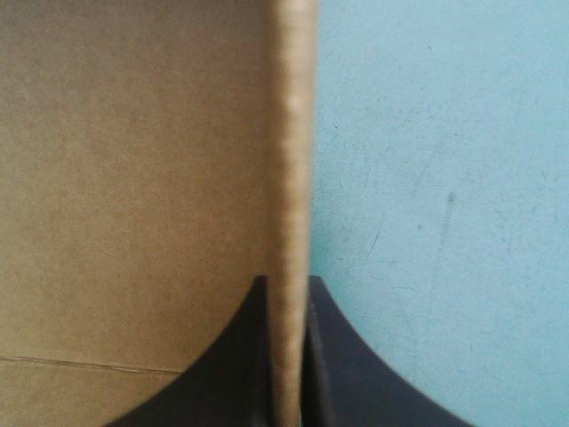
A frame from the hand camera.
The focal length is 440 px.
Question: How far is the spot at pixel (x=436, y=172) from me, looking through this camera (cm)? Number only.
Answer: 39.5

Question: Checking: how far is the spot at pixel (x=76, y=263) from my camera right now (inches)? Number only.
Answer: 7.6

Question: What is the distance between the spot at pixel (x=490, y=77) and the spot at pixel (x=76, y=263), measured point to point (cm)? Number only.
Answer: 38.3

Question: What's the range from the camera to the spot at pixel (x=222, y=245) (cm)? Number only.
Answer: 18.6

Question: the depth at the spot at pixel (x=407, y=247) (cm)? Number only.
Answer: 38.1

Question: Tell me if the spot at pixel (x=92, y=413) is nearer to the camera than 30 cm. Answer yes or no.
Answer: Yes.

